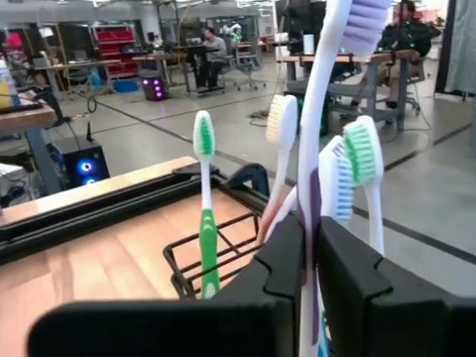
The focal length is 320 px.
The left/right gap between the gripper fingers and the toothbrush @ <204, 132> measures 0.05 meters to the left.
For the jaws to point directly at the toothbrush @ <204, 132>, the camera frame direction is up.
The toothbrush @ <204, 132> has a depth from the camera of 0.18 meters.
